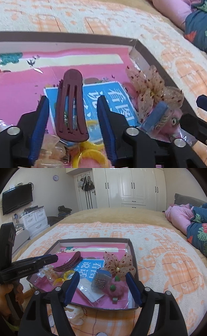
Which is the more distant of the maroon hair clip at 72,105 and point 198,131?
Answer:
maroon hair clip at 72,105
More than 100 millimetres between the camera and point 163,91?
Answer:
yes
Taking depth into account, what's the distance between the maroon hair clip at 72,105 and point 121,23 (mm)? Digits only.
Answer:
326
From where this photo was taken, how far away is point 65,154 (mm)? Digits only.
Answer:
150
